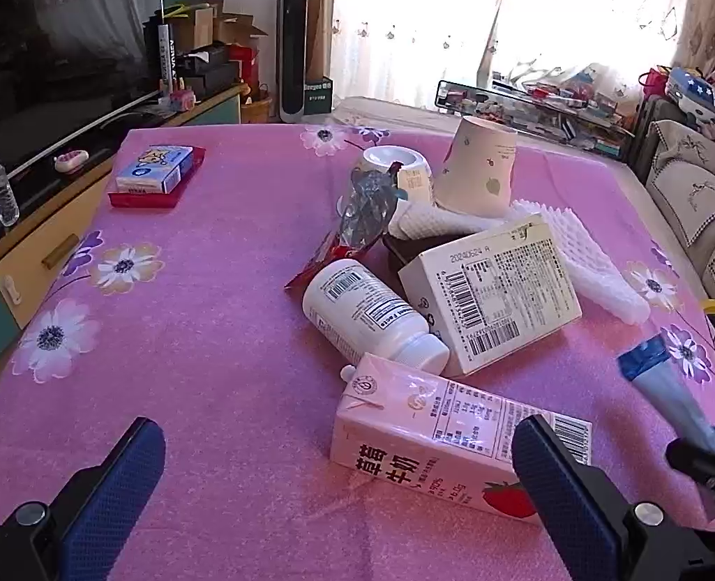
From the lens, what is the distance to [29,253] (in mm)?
991

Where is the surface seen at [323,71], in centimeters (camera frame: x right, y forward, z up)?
(-21.0, 258.4, 145.8)

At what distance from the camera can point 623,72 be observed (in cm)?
221.3

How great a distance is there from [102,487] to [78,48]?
1.831 meters

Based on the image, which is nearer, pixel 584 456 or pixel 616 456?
pixel 584 456

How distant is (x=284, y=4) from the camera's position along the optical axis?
194.8cm

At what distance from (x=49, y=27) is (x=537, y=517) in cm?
182.5

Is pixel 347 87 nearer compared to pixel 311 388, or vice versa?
pixel 311 388

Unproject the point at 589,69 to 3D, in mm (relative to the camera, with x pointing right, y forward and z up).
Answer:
(1576, 2305, 1493)

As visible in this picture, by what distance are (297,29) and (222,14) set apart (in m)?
0.435

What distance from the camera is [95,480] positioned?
7.2 centimetres

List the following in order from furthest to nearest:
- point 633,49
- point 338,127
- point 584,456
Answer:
1. point 633,49
2. point 338,127
3. point 584,456

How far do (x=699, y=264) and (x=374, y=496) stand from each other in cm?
184.6

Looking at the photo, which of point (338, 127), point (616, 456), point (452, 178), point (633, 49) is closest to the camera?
point (616, 456)

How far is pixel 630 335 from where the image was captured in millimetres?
302

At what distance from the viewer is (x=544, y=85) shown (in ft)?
7.976

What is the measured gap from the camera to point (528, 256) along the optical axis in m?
0.272

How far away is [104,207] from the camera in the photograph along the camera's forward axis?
0.372m

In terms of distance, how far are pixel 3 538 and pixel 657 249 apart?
55.7 cm

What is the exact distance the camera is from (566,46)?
2271 mm

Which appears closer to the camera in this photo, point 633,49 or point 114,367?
point 114,367

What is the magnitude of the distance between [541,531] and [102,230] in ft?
1.354

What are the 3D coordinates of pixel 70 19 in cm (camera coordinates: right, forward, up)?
(-106.4, 110.5, 105.1)
